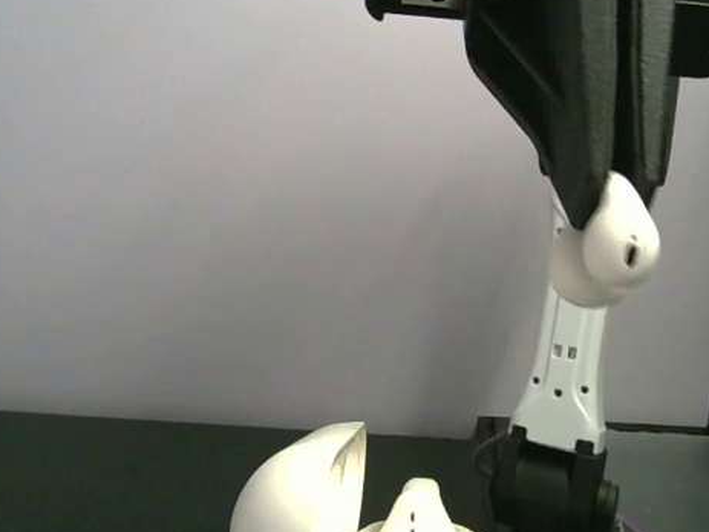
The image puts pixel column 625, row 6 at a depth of 0.119 m.
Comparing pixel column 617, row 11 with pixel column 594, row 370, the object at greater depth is pixel column 594, row 370.
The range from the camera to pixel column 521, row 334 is 0.789 m.
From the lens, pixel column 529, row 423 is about 0.457 m away.
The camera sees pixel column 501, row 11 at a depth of 0.156 m.
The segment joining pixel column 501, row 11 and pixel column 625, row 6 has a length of 0.042 m.
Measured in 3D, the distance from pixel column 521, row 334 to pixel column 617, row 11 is 0.698 m.
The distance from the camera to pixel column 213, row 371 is 0.857 m.
